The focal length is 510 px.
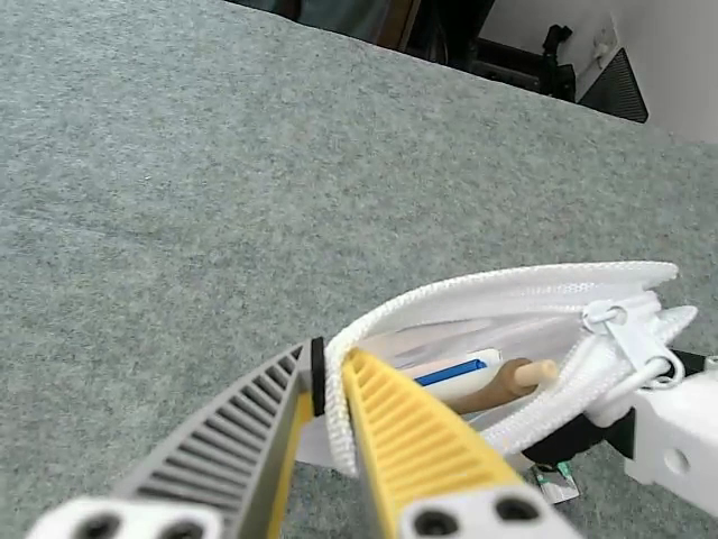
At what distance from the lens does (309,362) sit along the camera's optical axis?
0.131 m

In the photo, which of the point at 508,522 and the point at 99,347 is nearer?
the point at 508,522

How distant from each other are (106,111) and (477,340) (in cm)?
35.5

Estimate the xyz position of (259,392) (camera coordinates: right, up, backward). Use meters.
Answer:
(-0.019, -0.029, -0.113)

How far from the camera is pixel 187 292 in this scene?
0.336 meters

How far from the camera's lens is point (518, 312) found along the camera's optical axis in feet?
0.569

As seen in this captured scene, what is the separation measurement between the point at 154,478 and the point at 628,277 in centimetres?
16.4

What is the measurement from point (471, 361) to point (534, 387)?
0.070 ft

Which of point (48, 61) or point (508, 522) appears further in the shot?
point (48, 61)

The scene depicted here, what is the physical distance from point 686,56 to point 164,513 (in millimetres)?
1377

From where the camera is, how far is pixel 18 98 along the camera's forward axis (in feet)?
1.270

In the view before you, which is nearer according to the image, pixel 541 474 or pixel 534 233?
pixel 541 474

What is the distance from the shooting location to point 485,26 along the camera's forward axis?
1635mm

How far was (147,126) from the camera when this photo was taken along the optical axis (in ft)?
1.318

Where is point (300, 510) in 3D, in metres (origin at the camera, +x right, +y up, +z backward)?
(-0.026, -0.137, -0.284)

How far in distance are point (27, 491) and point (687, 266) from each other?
52.3cm

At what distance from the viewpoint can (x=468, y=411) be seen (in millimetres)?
170

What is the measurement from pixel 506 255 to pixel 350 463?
326 millimetres

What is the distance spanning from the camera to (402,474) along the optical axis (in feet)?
0.303

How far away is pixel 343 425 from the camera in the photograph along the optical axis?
0.125 m

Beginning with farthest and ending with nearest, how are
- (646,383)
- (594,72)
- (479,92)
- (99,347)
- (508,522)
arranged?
(594,72), (479,92), (99,347), (646,383), (508,522)

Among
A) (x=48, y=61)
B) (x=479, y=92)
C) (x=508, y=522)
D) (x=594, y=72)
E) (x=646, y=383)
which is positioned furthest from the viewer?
(x=594, y=72)

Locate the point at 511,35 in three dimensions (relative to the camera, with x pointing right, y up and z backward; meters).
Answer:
(0.536, 0.745, -1.665)
